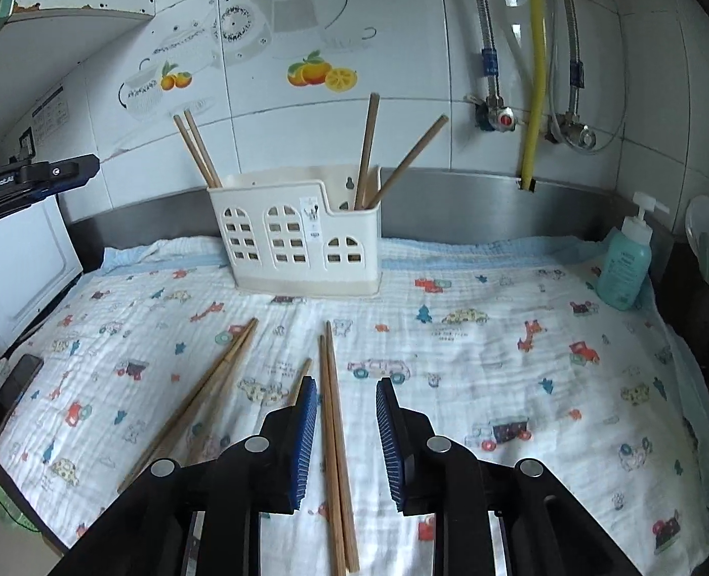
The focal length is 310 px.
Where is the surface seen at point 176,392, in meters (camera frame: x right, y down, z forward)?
(-0.173, 0.099, 0.255)

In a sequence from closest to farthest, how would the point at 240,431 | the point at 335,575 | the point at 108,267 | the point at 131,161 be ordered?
the point at 335,575 < the point at 240,431 < the point at 131,161 < the point at 108,267

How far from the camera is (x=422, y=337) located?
30.3 centimetres

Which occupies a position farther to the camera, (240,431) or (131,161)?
(131,161)

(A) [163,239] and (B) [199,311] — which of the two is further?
(A) [163,239]

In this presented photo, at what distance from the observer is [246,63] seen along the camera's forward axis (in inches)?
14.18

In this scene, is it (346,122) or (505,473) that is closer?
(505,473)

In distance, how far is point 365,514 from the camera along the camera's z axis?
6.50 inches

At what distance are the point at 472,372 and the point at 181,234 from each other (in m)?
0.519

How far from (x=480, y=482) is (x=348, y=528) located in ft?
0.481

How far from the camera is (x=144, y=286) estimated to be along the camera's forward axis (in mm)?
427

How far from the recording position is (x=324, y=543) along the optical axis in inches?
5.80

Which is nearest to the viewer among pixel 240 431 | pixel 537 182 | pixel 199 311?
pixel 240 431

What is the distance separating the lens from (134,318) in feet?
1.168

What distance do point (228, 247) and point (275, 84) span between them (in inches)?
10.14

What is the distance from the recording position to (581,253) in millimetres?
412

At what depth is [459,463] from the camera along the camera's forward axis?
0.218 feet

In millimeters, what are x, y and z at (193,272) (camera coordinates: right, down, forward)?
(-255, -27, 447)

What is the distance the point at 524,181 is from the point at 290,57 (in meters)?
0.393

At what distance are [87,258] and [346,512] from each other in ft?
2.586

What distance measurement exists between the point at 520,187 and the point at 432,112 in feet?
0.570

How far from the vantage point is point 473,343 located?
28.9 centimetres

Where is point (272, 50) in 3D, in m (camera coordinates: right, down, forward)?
(-0.115, -0.353, 0.349)
